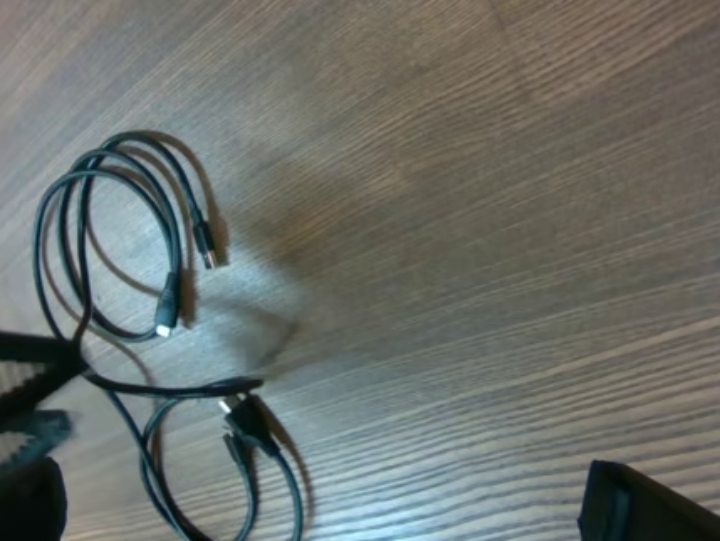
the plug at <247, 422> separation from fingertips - 27.8 cm.
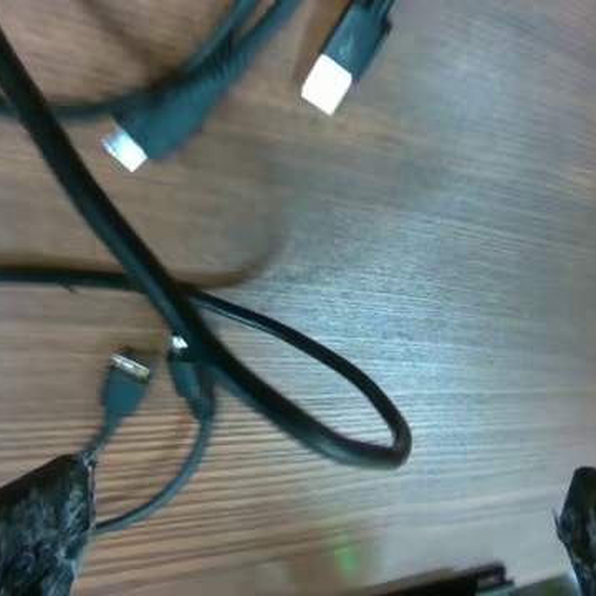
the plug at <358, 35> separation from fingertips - 12.9 cm.
